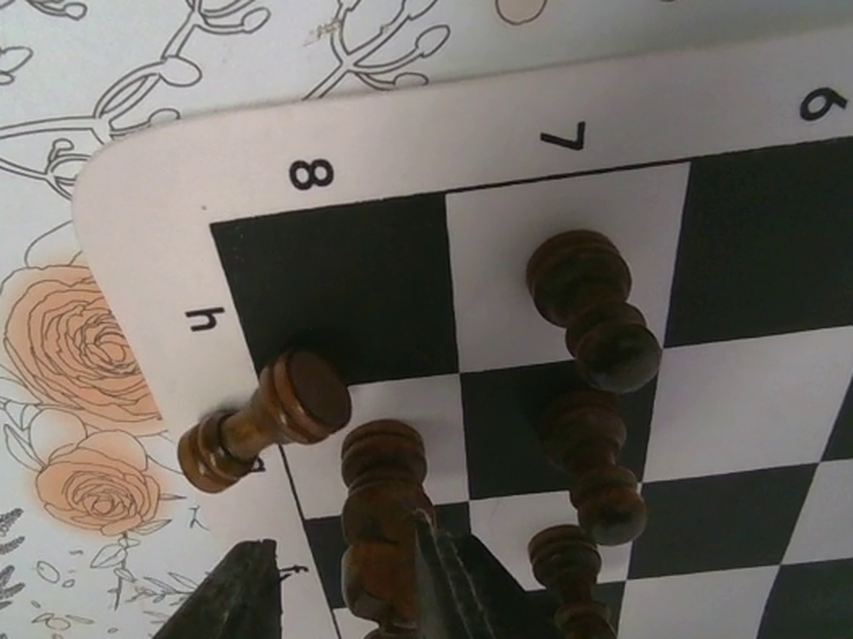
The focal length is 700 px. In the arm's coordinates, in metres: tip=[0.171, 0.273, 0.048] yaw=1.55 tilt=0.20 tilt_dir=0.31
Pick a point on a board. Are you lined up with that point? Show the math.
Board: at (797, 169)
Where the gripper would land: (352, 417)
Error right in the image ≈ 0.069 m
Error up in the image ≈ 0.039 m
Image right, in the arm's axes = (cos(yaw), sin(yaw)) = (cos(1.55), sin(1.55)) = (0.021, 1.000)
Image up, in the arm's axes = (-sin(yaw), cos(yaw)) = (-1.000, 0.021)
Move = error right · image right + error up · image up = 0.069 · (0.021, 1.000) + 0.039 · (-1.000, 0.021) = (-0.038, 0.070) m
Target = tip + move = (0.171, 0.273) + (-0.038, 0.070) = (0.133, 0.343) m
Distance to move = √((-0.038)² + 0.070²) = 0.080 m
Lined up (within 0.02 m)? 0.080 ≥ 0.02, so no
